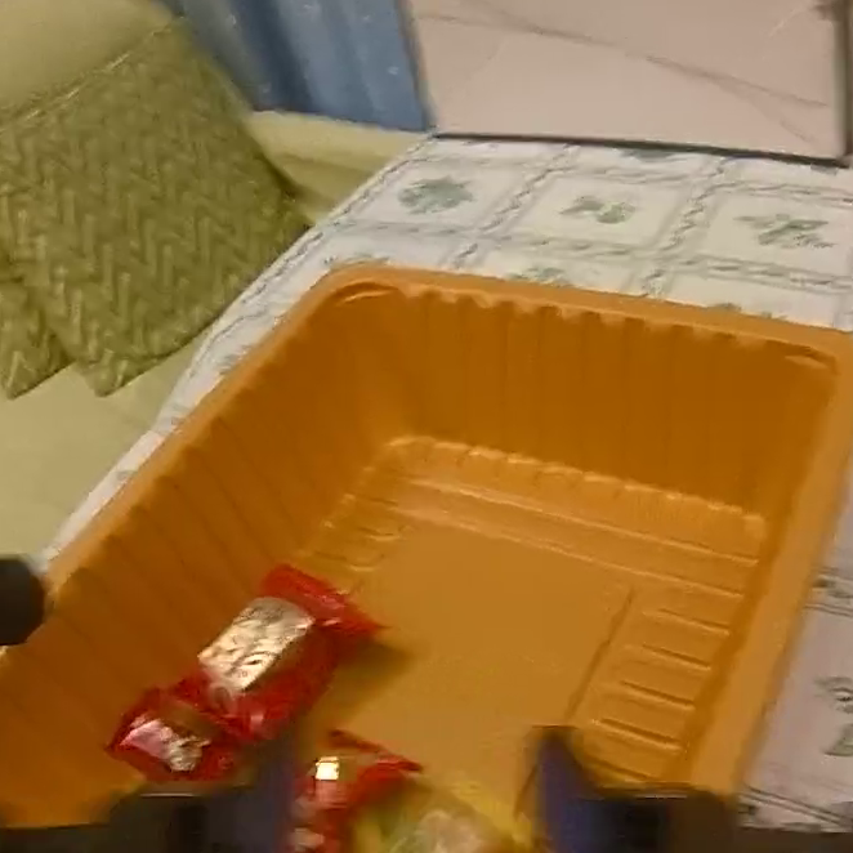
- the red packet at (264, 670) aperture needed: 4 centimetres
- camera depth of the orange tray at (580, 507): 35 centimetres
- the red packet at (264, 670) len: 6 centimetres
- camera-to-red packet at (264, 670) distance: 29 centimetres
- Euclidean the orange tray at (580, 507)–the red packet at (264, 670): 13 centimetres
